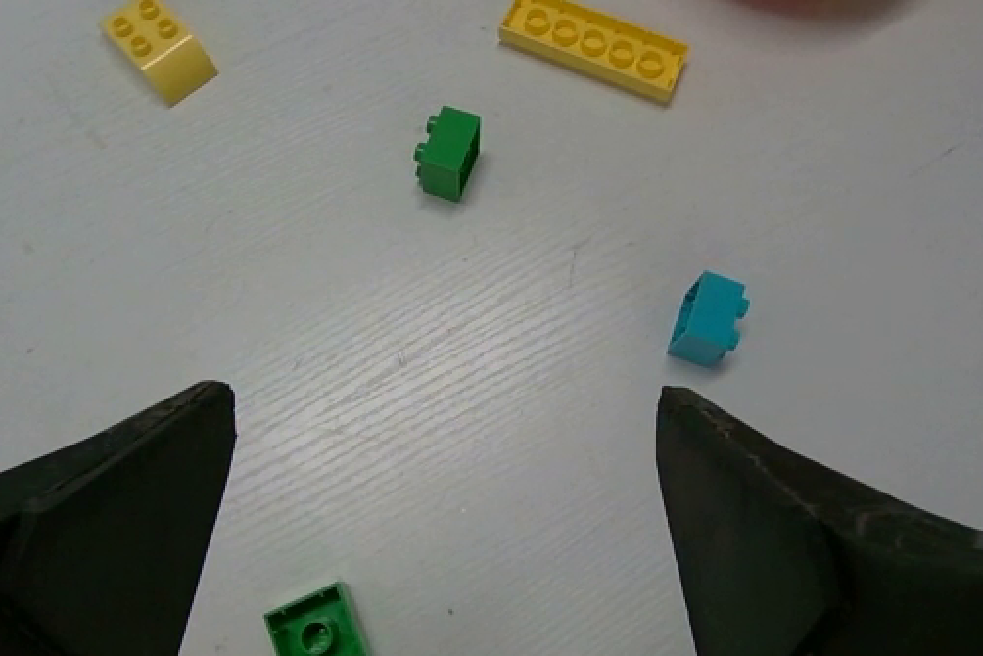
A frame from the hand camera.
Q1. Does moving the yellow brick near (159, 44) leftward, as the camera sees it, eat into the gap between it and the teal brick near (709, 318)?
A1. no

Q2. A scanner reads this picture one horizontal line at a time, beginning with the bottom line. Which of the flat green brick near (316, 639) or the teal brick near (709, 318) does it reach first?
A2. the flat green brick

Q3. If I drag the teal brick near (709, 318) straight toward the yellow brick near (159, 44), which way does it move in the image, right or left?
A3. left

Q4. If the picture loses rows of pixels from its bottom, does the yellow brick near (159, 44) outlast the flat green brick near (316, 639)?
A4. yes

